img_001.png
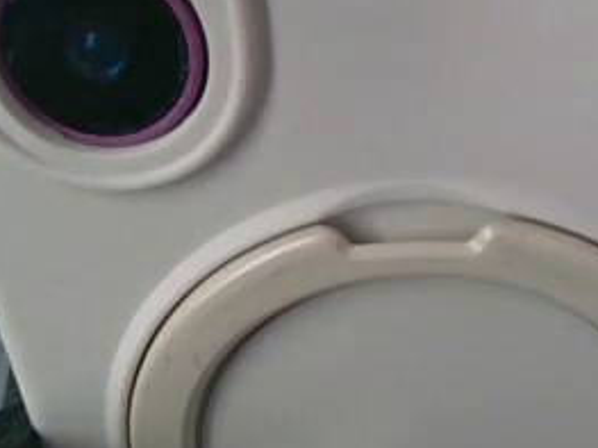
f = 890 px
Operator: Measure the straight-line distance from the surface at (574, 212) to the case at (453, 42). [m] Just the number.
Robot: 0.017
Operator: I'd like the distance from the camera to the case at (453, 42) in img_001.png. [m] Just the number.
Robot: 0.062
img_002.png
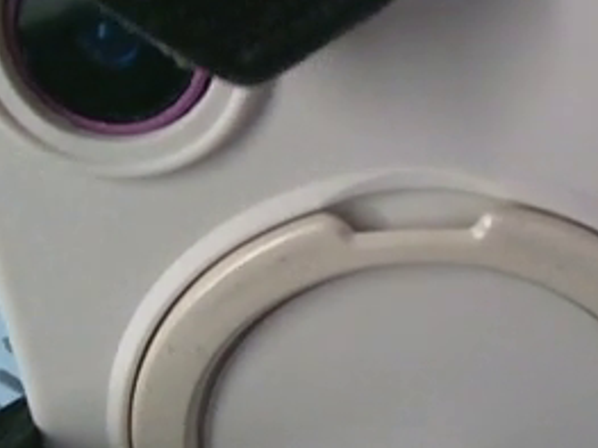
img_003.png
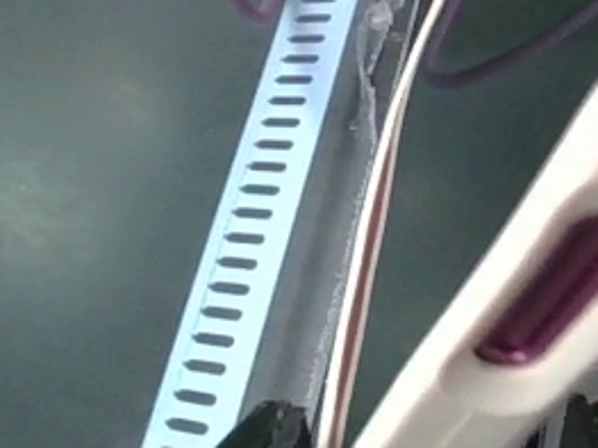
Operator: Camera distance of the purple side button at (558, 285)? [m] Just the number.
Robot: 0.059
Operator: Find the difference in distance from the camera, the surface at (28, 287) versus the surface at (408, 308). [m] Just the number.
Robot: 0.082
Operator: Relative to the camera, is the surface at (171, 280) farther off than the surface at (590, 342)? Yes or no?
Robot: yes
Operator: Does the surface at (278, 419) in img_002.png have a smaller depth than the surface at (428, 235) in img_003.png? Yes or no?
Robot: yes
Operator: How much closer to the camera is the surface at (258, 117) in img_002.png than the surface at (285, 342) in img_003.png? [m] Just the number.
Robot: 0.289
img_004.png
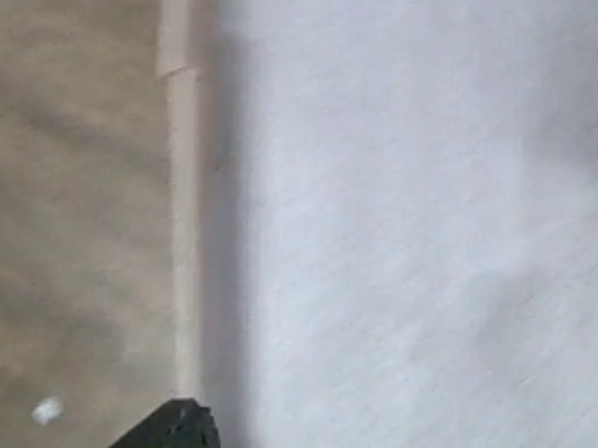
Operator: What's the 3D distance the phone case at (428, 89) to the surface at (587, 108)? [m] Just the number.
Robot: 0.025
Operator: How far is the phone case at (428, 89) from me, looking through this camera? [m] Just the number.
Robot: 0.134
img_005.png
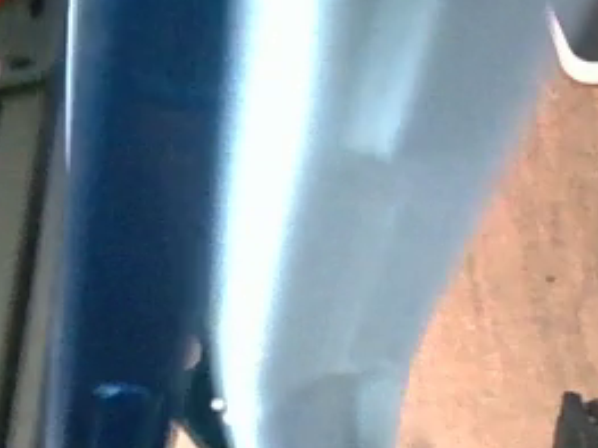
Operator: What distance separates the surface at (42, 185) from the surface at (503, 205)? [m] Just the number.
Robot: 0.194
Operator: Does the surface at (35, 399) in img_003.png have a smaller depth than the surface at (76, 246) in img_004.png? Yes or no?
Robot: no
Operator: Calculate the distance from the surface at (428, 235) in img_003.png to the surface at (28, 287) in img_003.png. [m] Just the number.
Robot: 0.189
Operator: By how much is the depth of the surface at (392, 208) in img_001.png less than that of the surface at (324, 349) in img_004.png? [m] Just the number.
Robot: 0.086
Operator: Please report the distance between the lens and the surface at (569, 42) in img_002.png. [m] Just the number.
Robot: 0.061
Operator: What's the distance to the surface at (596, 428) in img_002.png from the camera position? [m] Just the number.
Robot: 0.075
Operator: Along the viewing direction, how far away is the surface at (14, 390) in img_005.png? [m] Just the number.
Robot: 0.350
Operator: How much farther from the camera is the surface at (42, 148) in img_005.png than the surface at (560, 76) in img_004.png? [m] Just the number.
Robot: 0.274
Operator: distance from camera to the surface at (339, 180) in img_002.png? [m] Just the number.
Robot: 0.069
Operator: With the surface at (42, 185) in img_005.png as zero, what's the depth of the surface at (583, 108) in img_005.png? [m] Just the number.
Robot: -0.058
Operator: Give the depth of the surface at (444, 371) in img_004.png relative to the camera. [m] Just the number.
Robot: 0.144
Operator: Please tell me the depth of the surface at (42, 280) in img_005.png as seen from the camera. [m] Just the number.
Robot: 0.365
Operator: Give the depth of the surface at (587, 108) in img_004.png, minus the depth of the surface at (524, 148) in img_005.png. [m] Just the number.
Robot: -0.210
